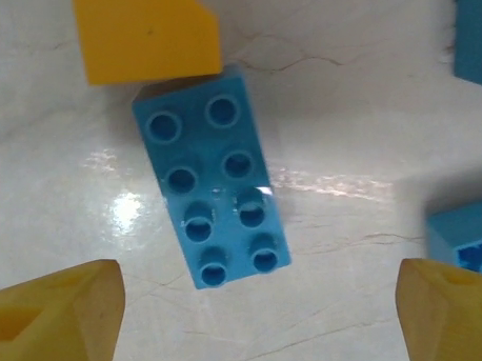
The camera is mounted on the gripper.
Prompt: Which side should I shove the yellow-orange lego at <146, 29> from, right or left, so it slides out of the frame across the closer side edge?
(A) right
(B) left
Response: (A)

Prompt: If the yellow-orange lego at <146, 29> were shoved to the left across the picture, would it head toward the edge or the middle?
(A) the middle
(B) the edge
Response: (B)

